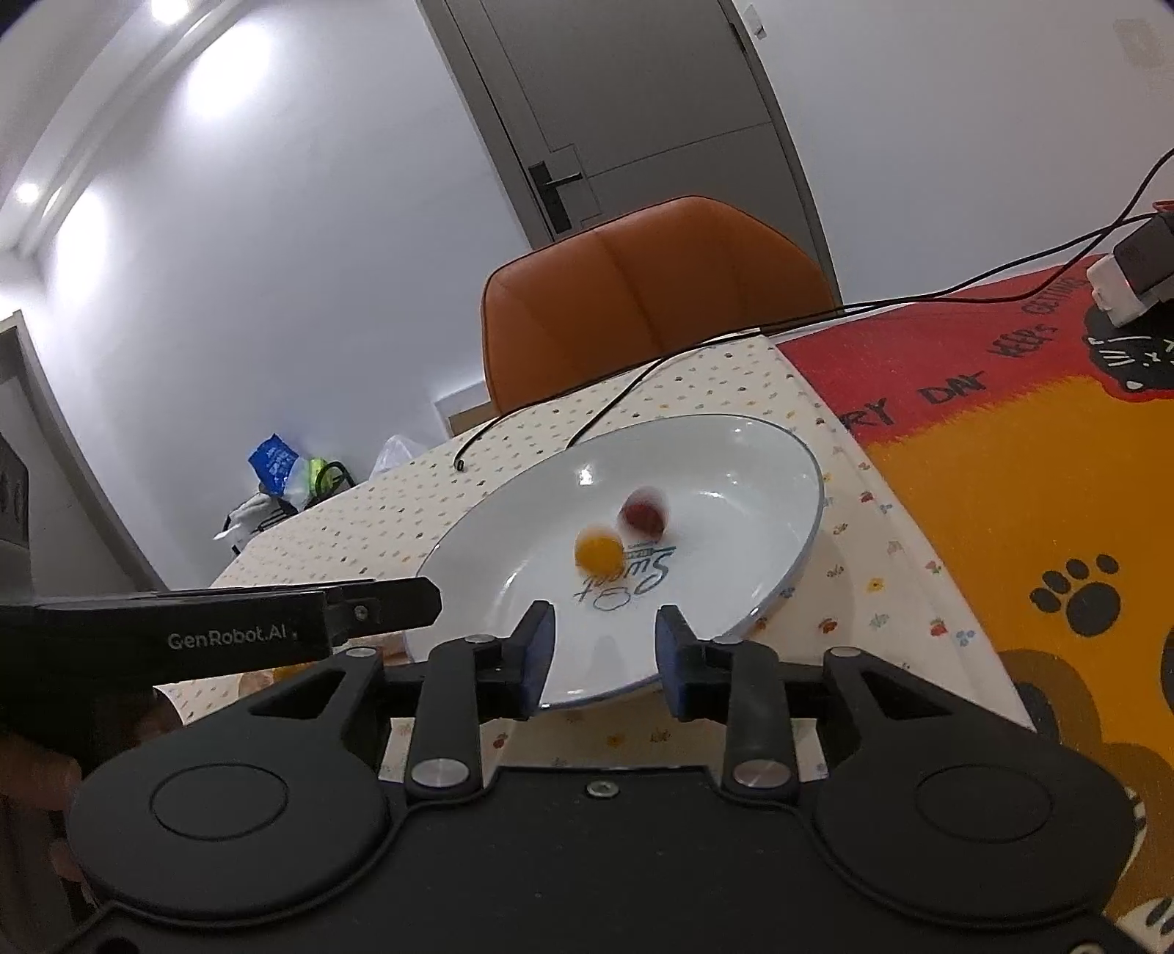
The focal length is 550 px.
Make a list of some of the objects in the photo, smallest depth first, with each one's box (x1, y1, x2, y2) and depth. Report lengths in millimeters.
orange ball: [575, 528, 625, 578]; 258 mm
white oval plate: [406, 415, 823, 707]; 268 mm
dark red ball: [620, 488, 667, 540]; 278 mm
brown leather chair: [481, 197, 835, 413]; 704 mm
gray door: [423, 0, 831, 277]; 1370 mm
clear plastic bag: [371, 434, 427, 478]; 1720 mm
blue plastic bag: [249, 434, 299, 497]; 1758 mm

